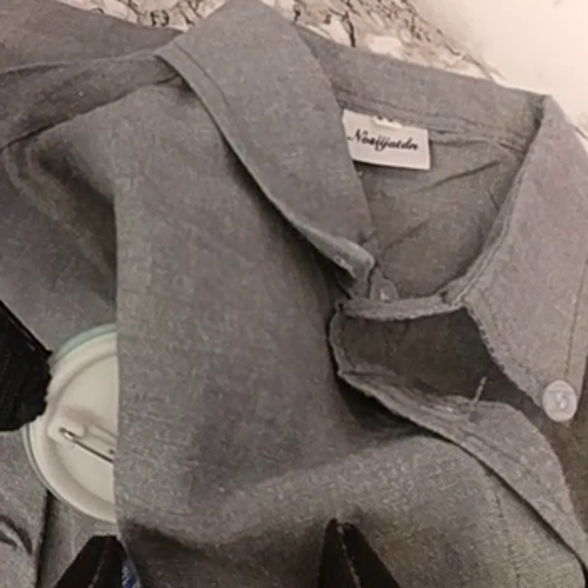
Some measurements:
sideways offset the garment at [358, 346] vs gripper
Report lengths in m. right: 0.042 meters
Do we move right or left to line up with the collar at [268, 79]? right
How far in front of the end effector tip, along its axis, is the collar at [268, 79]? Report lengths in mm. 118 millimeters
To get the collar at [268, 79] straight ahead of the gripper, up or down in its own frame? up
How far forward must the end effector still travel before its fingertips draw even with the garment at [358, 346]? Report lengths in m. 0.074 meters
